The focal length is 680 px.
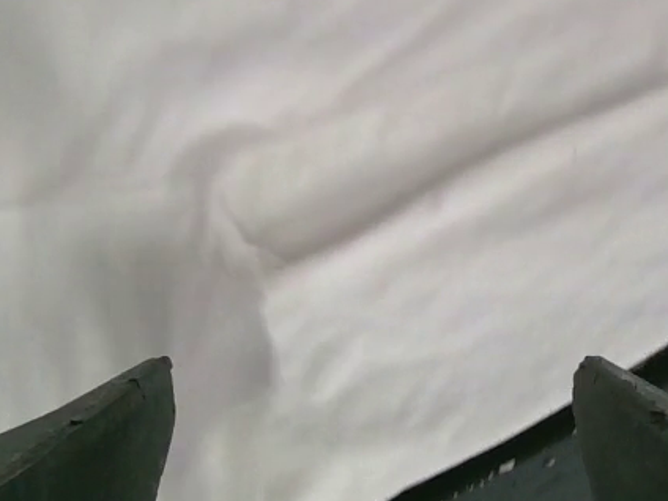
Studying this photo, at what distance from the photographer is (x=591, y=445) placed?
132mm

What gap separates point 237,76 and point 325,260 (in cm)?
6.8

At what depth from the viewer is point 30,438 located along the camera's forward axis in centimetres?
10.0

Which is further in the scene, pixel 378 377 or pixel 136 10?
pixel 378 377

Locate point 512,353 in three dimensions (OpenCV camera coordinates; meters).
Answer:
(0.071, 0.041, 0.263)

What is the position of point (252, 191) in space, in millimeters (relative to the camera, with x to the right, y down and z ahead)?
(-27, -19, 231)

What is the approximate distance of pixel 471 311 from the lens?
25.6 cm

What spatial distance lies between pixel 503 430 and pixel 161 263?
147 millimetres

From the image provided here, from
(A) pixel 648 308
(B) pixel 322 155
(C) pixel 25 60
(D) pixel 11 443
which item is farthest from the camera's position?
(A) pixel 648 308

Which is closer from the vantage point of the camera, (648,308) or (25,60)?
(25,60)

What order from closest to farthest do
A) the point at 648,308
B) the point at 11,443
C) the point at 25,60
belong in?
the point at 11,443
the point at 25,60
the point at 648,308

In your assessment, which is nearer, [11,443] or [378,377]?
[11,443]

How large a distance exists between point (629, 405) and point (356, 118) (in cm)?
15.1

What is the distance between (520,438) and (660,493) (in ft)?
0.596

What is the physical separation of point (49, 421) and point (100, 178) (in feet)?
0.407

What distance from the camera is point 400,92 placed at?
9.49 inches

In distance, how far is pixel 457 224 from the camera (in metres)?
0.251

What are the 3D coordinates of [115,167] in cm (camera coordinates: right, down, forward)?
(-6.8, -2.5, 21.9)

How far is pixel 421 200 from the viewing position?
0.247 metres

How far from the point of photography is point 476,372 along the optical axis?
259 millimetres

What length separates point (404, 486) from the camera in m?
0.256

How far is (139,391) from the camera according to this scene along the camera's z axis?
0.128 metres

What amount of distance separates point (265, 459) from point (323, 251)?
7.7 cm
